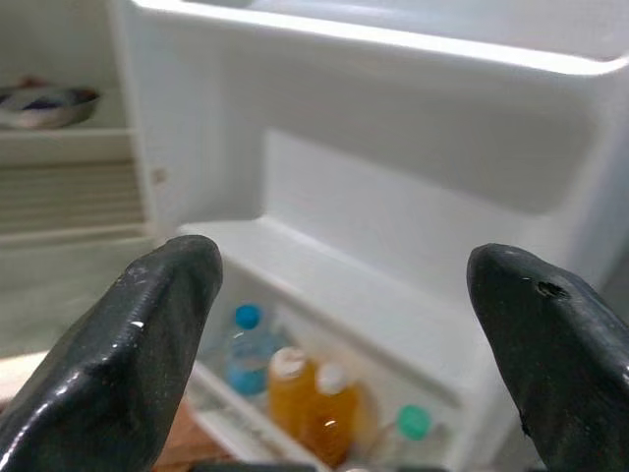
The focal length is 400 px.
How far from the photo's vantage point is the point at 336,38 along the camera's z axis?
21.6 cm

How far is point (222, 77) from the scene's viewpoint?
1.217 ft

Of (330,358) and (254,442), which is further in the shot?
(254,442)

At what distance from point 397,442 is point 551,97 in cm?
35.4

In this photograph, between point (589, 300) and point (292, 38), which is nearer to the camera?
point (589, 300)

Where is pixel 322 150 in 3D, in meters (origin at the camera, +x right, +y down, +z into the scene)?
(0.004, -0.074, 0.342)

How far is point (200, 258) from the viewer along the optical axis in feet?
0.285

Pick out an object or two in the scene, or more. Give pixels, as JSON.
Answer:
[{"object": "metal bowl", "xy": [43, 101]}, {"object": "blue-capped clear bottle", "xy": [247, 347]}]

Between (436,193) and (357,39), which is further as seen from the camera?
(436,193)

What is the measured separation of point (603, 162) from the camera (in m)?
0.160

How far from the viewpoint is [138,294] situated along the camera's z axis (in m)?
0.066

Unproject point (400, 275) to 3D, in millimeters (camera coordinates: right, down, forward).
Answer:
(71, 34, 341)

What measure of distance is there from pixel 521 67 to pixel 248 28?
0.557 feet

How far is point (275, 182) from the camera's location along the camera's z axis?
39.7cm

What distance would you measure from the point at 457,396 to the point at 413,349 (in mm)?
46

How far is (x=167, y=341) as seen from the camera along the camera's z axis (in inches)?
2.73

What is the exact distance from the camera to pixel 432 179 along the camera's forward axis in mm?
285

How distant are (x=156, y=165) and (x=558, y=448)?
0.379m
